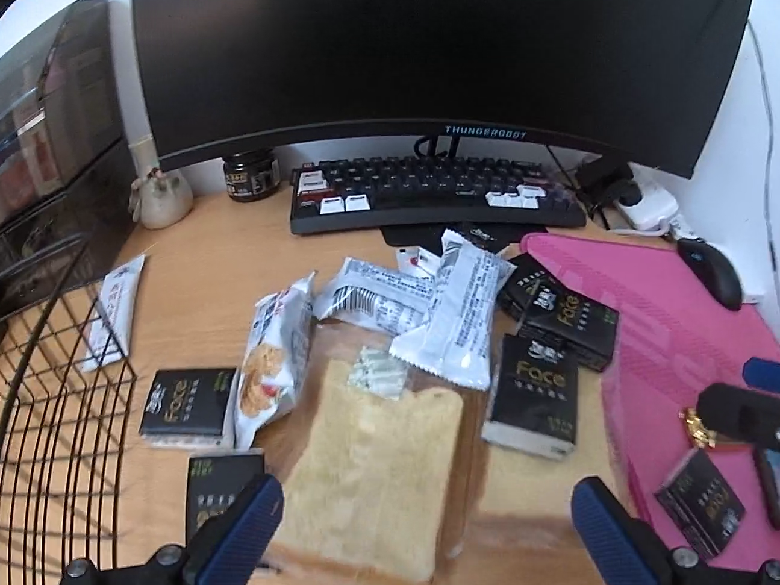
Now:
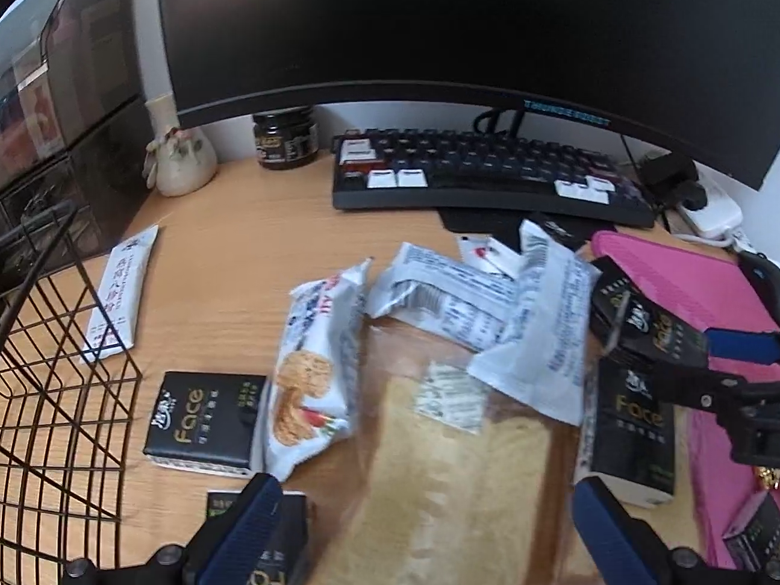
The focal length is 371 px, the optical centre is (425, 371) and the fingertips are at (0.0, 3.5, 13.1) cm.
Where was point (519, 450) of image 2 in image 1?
[435, 413]
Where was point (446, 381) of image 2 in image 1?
[373, 361]
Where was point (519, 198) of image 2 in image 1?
[453, 212]
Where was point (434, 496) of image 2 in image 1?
[363, 451]
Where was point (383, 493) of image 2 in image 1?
[322, 448]
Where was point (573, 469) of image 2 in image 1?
[481, 425]
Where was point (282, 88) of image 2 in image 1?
[248, 134]
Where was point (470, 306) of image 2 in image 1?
[396, 303]
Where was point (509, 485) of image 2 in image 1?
[427, 442]
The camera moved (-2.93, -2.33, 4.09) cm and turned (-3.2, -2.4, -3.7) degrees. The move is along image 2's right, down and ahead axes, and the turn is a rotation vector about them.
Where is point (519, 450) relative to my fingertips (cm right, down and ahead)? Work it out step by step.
In image 1: (435, 413)
Lens distortion: small
Corrected for the turn = (435, 413) rotated by (3.2, 2.4, 3.7) degrees = (448, 393)
Disparity in x = 448 - 519 = -71 px
Pixels from centre = 448 - 425 = 23 px
Depth = (focal length * move right - pixels from centre * move ahead) / disparity = (371 * (-2.93) - 23 * 4.09) / (-71) = (-1087.03 - 94.07) / (-71) = -1181.1 / (-71) = 16.6 cm
Right of the camera ≈ 4.4 cm
Down from the camera ≈ 3.7 cm
Offset = (right, down, depth) - fingertips = (4.4, 3.7, 16.6) - (0.0, 3.5, 13.1) = (4.4, 0.2, 3.5) cm
Between the fingers? no
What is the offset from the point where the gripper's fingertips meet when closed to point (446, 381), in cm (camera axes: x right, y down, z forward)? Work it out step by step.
In image 1: (373, 361)
Lens distortion: small
Corrected for the turn = (373, 361) rotated by (3.2, 2.4, 3.7) degrees = (390, 337)
Disparity in x = 390 - 446 = -56 px
Pixels from centre = 390 - 425 = -35 px
Depth = (focal length * move right - pixels from centre * move ahead) / disparity = (371 * (-2.93) - (-35) * 4.09) / (-56) = (-1087.03 - (-143.15)) / (-56) = -943.88 / (-56) = 16.9 cm
Right of the camera = (x - centre x) * depth / focal length = (446 - 425) * 16.9 / 371 = 1.0 cm
Down from the camera = (y - centre y) * depth / focal length = (381 - 371) * 16.9 / 371 = 0.5 cm
Offset = (right, down, depth) - fingertips = (1.0, 0.5, 16.9) - (0.0, 3.5, 13.1) = (1.0, -3.0, 3.8) cm
Between the fingers? no
